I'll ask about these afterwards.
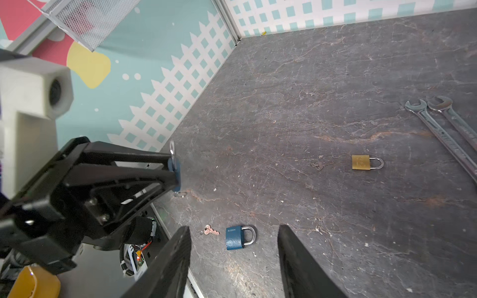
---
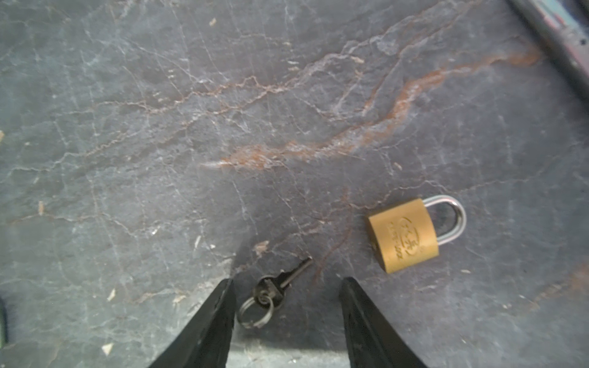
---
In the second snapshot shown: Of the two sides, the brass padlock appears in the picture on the right.
